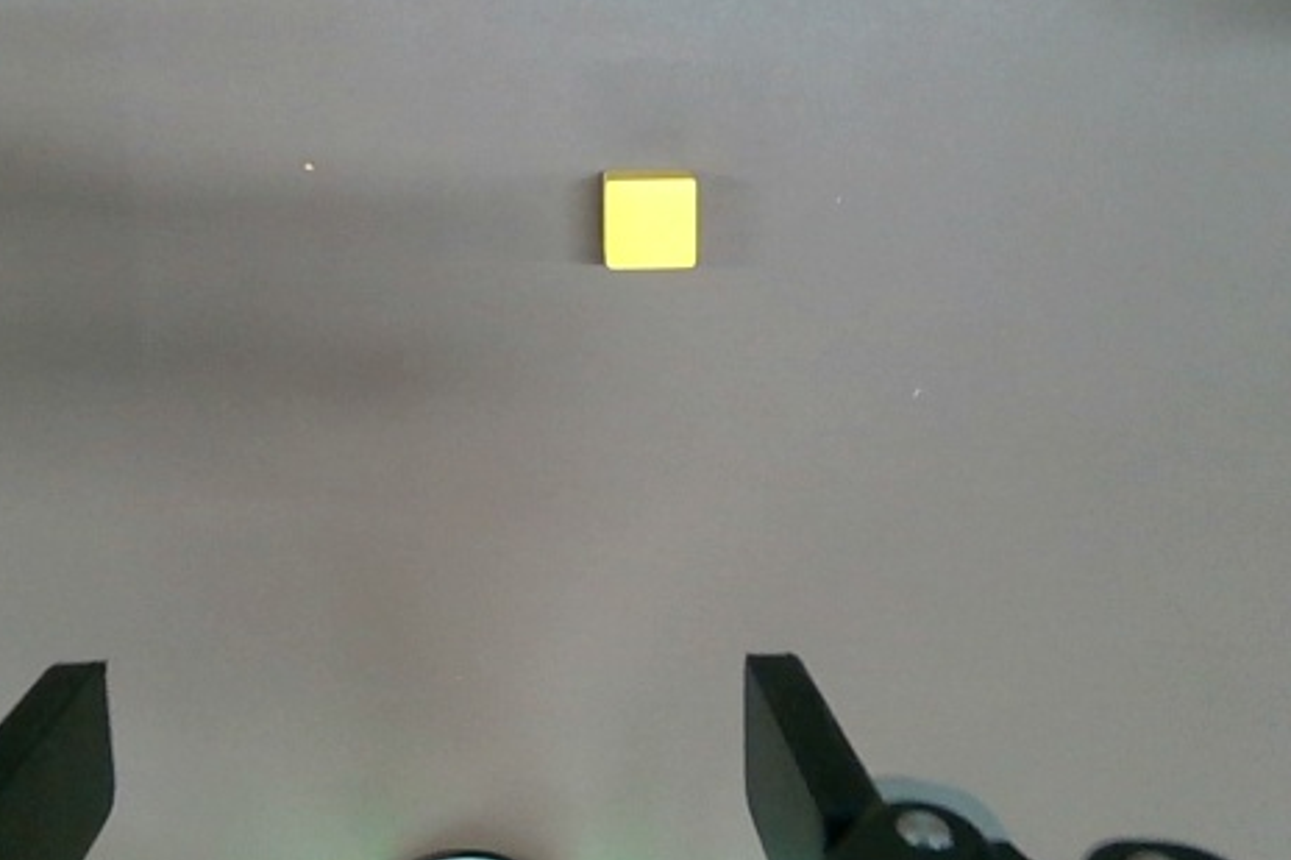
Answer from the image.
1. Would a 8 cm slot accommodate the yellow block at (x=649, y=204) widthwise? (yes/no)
yes
